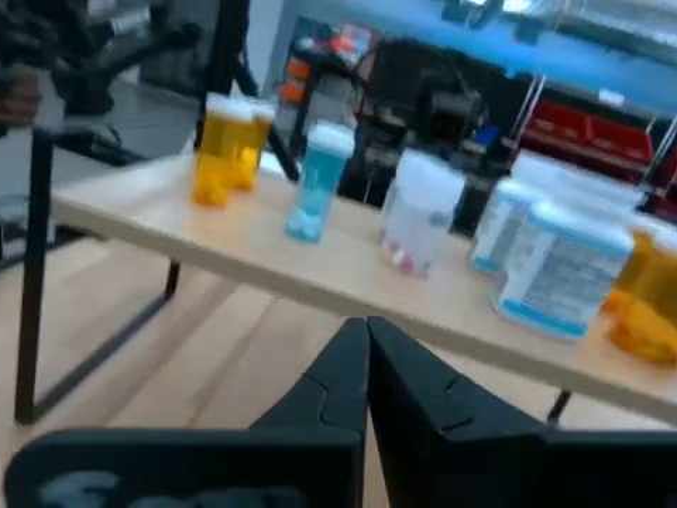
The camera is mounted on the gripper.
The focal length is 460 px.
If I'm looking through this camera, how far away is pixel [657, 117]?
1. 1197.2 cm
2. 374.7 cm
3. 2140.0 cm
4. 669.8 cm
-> 2.
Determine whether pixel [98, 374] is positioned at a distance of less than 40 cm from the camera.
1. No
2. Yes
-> 2.
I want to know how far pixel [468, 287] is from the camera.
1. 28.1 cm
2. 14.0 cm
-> 1.
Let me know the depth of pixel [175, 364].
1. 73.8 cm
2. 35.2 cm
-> 2.
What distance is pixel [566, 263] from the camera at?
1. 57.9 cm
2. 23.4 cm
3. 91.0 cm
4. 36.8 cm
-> 2.
